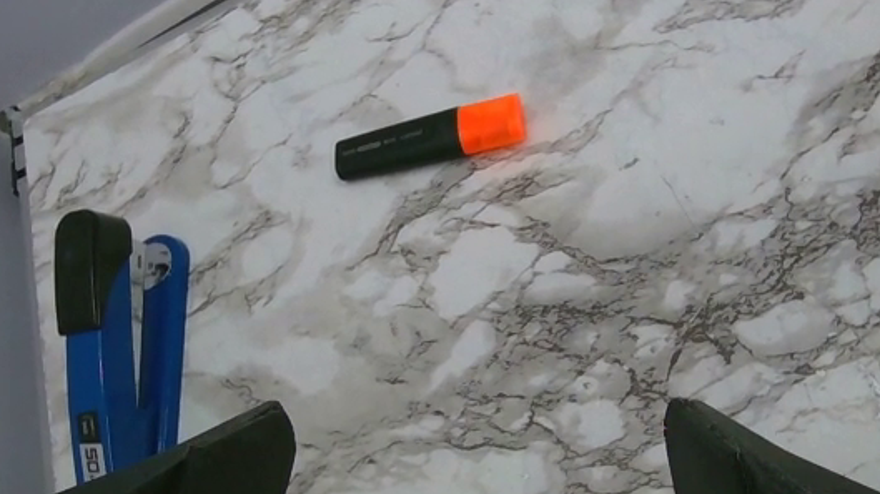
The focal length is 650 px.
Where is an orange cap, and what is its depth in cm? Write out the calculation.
Location: (491, 125)
Endpoints: (459, 132), (522, 117)
Size in pixels = sqrt((522 - 459)^2 + (132 - 117)^2) = 65 px
Actual size: about 3.3 cm
Depth = focal length * actual size / size in pixels = 650 * 3.3 / 65 = 33.0 cm
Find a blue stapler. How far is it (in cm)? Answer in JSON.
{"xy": [113, 276], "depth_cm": 32.7}
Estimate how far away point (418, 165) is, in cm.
34.8
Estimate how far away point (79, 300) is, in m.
0.316
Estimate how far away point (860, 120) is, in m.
0.298
